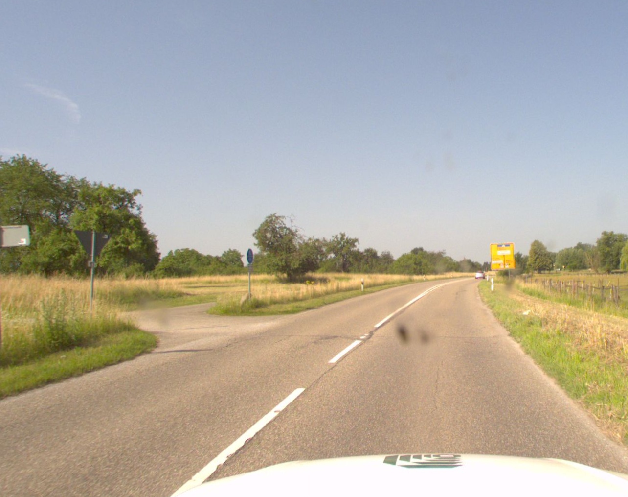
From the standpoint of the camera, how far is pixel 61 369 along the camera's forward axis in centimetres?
813

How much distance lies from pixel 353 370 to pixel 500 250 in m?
57.5

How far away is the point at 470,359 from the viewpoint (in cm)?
821

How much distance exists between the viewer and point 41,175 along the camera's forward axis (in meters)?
63.1

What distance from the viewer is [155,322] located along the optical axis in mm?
17247

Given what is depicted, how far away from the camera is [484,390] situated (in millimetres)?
5929

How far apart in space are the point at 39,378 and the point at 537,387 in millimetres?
7009

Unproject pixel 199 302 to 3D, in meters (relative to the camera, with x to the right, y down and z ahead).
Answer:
(-5.66, 2.86, 26.67)

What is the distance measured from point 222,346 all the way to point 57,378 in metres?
3.48

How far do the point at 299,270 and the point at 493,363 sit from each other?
137 feet

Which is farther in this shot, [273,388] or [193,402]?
[273,388]

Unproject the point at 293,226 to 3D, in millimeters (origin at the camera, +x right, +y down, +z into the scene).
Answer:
(-1698, -2210, 51923)

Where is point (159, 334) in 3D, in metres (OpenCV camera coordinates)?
(-3.89, 2.27, 13.60)

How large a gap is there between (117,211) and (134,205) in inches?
78.7

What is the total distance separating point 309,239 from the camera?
50.3m

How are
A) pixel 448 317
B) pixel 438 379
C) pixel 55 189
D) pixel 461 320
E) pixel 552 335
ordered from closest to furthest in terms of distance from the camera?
1. pixel 438 379
2. pixel 552 335
3. pixel 461 320
4. pixel 448 317
5. pixel 55 189

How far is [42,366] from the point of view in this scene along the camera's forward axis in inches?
326

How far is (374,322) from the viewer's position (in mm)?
14848

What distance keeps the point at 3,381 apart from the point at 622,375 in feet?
27.6

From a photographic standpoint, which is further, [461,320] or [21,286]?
[21,286]

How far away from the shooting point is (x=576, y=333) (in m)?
9.34

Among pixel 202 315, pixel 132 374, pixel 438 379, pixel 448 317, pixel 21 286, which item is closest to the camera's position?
pixel 438 379

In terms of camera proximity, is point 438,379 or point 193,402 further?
point 438,379
